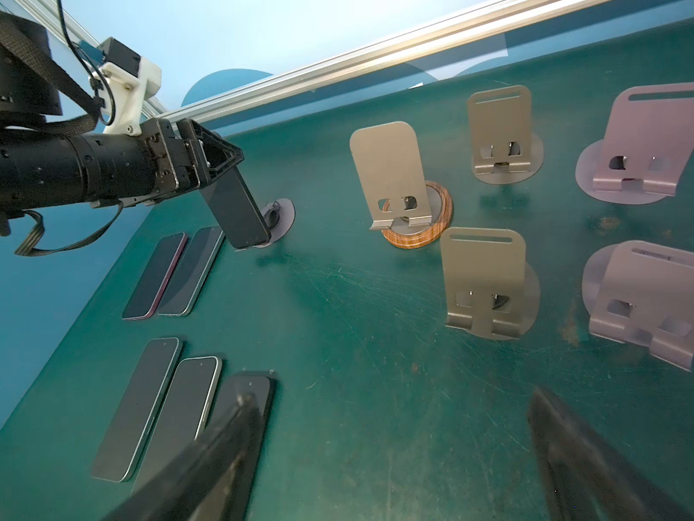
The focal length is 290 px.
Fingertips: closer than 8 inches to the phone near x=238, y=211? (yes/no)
No

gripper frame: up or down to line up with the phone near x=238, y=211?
Down

